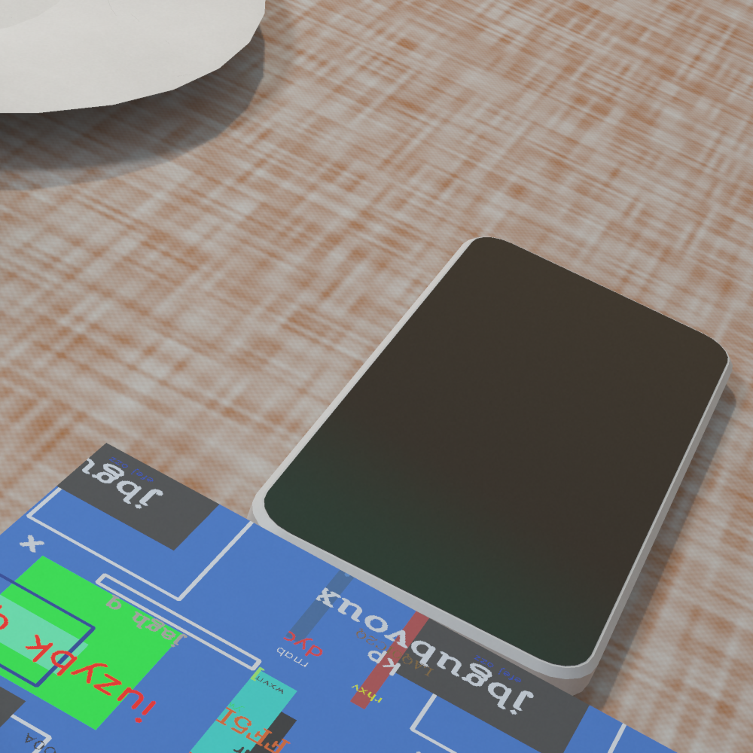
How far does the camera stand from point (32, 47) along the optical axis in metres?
0.52

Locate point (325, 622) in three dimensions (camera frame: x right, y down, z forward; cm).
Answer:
(-0.9, 4.1, 33.4)

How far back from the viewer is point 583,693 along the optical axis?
39.1cm

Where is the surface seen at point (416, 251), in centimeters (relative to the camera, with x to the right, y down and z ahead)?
(1.0, -3.2, 51.6)

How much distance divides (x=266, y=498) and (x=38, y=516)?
73mm

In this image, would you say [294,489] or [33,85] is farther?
[33,85]

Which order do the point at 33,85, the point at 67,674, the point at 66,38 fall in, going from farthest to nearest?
the point at 66,38 → the point at 33,85 → the point at 67,674

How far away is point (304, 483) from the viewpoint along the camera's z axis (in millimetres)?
405

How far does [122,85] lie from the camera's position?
0.51 m

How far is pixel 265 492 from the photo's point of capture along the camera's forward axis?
39.9 cm

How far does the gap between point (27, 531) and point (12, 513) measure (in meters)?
0.06

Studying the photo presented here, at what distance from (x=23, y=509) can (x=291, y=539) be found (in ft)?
0.17

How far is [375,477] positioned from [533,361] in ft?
0.24

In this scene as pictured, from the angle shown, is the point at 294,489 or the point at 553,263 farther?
the point at 553,263

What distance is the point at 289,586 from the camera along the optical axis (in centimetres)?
33.8

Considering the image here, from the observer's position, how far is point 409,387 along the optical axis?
0.45 m

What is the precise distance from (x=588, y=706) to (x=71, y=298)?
170 mm

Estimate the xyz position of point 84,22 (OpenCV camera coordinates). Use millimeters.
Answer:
(-80, -97, 546)

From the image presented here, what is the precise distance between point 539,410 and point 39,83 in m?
0.15

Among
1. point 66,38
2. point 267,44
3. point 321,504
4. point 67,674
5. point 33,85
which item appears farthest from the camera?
point 267,44

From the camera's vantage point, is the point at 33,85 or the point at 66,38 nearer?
the point at 33,85

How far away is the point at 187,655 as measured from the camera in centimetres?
31.7

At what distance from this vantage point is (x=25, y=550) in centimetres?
32.5
